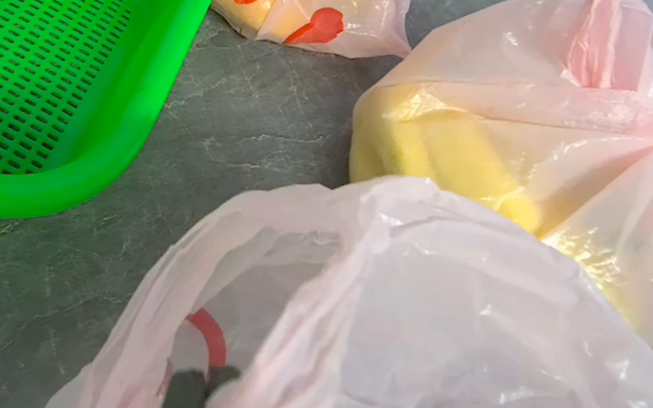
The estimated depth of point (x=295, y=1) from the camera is 37.6 centimetres.
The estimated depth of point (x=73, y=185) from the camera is 21.3 centimetres.
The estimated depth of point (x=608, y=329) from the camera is 18.1 centimetres.
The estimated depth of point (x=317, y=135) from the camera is 42.1 centimetres.
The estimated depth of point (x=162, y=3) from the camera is 35.4 centimetres.
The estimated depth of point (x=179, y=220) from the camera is 33.8 centimetres.
